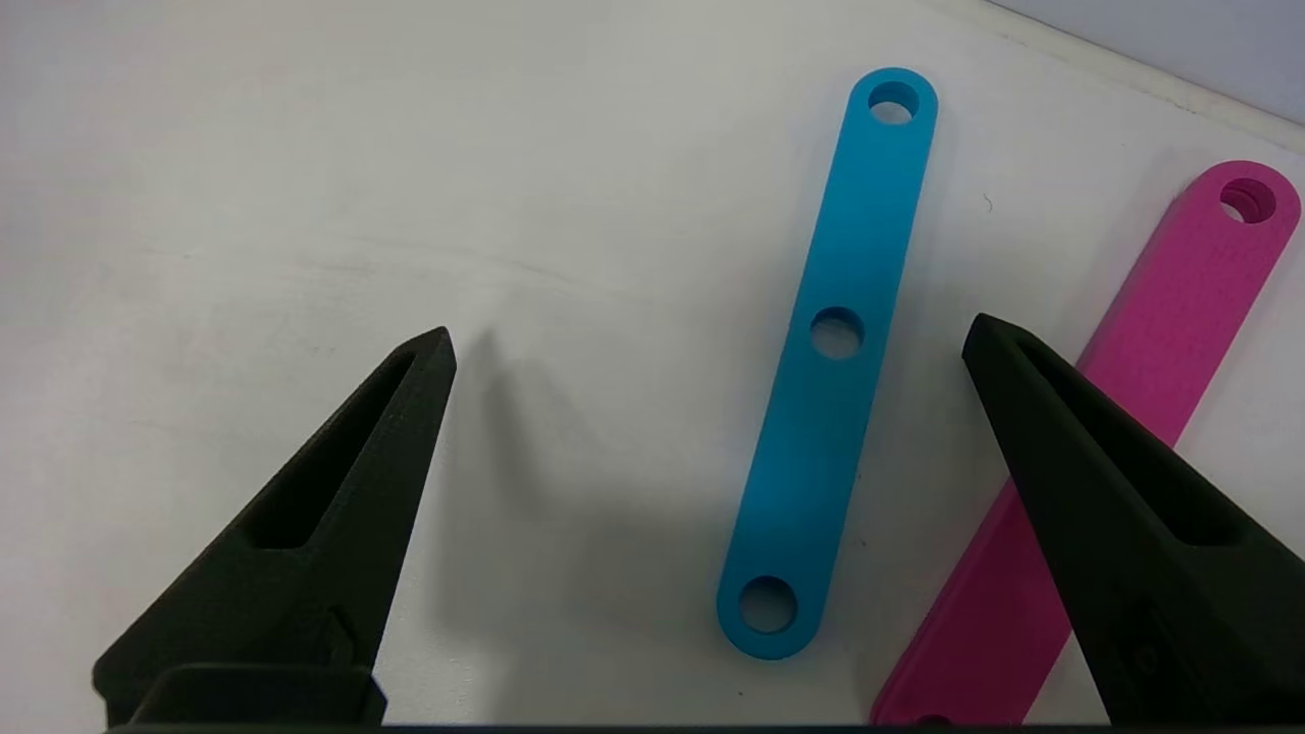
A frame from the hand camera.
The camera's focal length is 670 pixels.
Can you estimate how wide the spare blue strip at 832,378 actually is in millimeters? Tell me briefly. The spare blue strip at 832,378: about 18 millimetres.
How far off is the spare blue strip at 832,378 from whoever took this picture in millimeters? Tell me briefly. 121 millimetres from the camera.
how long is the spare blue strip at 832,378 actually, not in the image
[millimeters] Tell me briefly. Somewhere around 118 millimetres.
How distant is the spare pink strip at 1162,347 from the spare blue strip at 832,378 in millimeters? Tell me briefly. Around 59 millimetres, point to point.
